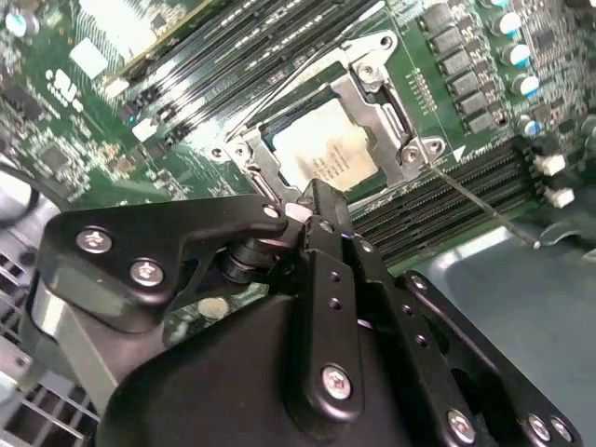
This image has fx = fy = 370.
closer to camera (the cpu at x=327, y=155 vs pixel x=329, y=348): pixel x=329, y=348
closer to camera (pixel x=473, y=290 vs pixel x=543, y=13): pixel x=543, y=13
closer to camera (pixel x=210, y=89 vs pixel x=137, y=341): pixel x=137, y=341
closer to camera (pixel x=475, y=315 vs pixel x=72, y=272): pixel x=72, y=272
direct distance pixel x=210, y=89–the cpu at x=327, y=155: 6.3 centimeters
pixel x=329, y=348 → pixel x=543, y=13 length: 17.1 centimeters
